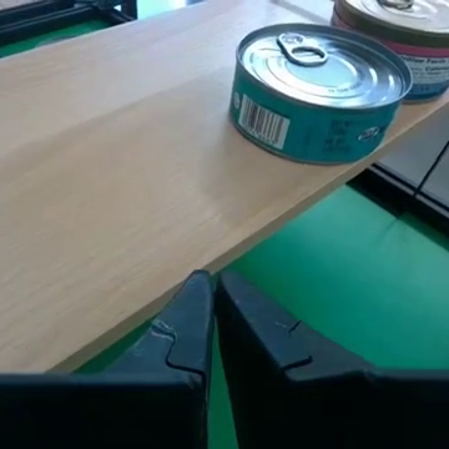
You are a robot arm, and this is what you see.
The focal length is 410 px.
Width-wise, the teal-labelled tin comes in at 0.08 m.
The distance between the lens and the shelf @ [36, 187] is 0.18 m.
